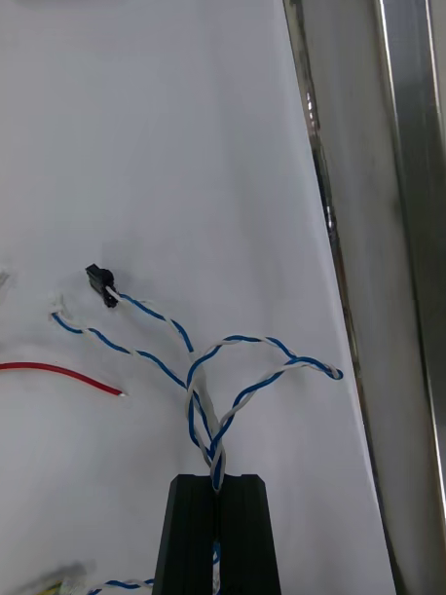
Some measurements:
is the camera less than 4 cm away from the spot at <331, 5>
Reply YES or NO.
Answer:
NO
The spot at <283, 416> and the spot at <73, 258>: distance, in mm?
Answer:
Best guess: 87 mm.
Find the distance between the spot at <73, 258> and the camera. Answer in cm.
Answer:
Estimated at 12.1 cm.
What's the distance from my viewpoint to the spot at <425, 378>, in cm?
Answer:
That's 9.9 cm.
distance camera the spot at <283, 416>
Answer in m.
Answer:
Its depth is about 0.133 m.
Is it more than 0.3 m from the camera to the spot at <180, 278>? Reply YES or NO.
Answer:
NO
